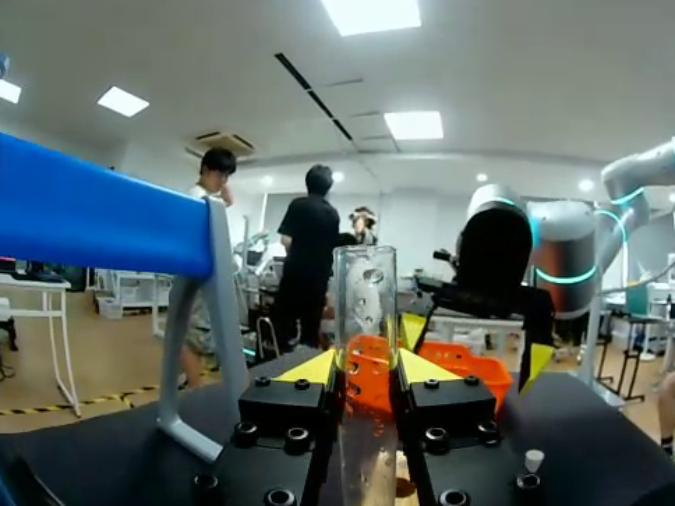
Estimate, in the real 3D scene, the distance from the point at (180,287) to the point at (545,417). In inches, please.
about 20.8 in
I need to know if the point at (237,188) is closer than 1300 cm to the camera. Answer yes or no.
yes
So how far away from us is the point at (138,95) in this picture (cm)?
about 244.4 cm
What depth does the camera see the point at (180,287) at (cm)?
about 25.2 cm
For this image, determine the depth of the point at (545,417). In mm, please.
about 326 mm
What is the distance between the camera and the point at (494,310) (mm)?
about 246 mm
